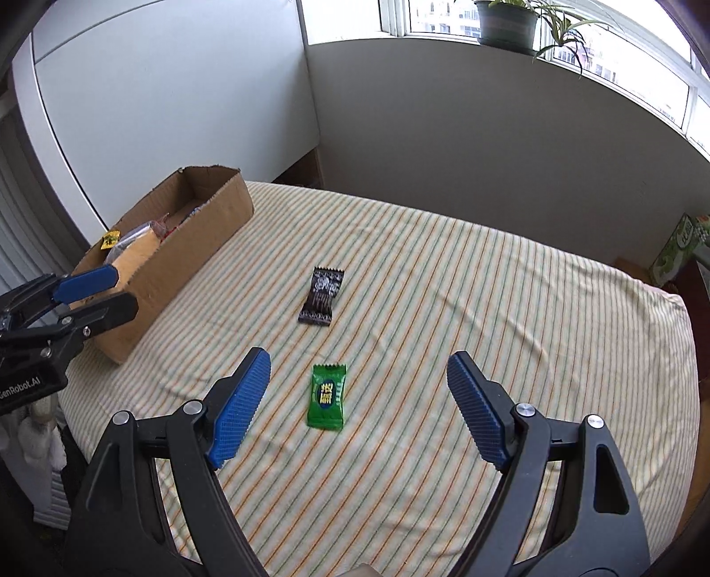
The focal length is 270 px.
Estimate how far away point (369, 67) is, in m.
0.514
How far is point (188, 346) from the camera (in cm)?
21.0
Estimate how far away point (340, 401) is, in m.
0.172
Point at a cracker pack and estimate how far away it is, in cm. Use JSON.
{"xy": [138, 249], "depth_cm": 22.6}
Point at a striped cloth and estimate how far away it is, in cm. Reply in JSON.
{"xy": [488, 311], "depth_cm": 20.8}
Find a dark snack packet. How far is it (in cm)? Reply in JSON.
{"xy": [323, 296], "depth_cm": 22.5}
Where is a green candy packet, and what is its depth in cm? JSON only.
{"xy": [327, 396], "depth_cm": 17.4}
